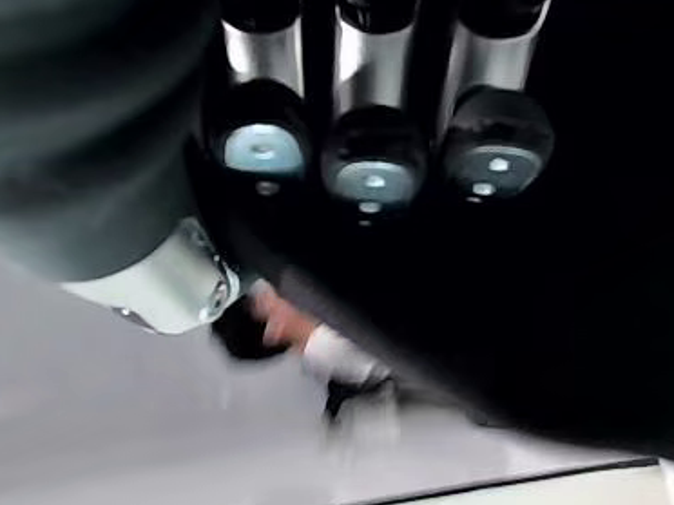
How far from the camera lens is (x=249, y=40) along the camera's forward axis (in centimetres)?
8.0

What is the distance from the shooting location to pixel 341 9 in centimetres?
7.7

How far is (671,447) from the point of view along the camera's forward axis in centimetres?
13.7

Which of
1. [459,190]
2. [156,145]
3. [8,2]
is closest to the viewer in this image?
[8,2]

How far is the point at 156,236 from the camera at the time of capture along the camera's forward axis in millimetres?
80

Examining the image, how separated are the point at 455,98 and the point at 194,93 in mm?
39

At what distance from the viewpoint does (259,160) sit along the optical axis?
0.085 m

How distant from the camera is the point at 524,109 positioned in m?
0.083

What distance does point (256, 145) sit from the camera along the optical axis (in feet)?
0.273

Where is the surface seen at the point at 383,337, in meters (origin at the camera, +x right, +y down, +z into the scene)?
(0.008, 0.016, 0.100)

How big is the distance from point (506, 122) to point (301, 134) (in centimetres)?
3.0

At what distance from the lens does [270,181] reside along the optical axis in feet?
0.291

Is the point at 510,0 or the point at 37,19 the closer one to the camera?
the point at 37,19

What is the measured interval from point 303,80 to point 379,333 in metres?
0.045

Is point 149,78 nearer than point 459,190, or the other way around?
point 149,78

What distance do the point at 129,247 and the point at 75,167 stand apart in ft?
0.060

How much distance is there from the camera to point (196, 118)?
3.18 inches

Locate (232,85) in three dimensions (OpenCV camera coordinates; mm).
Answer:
(-16, -25, 83)

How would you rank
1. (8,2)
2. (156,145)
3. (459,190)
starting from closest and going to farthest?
(8,2) → (156,145) → (459,190)

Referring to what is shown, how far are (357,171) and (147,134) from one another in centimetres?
3.1

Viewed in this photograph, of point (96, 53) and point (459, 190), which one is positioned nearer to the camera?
point (96, 53)

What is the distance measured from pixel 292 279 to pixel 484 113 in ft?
0.134

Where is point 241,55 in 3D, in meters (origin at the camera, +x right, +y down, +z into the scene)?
(-0.014, -0.029, 0.081)
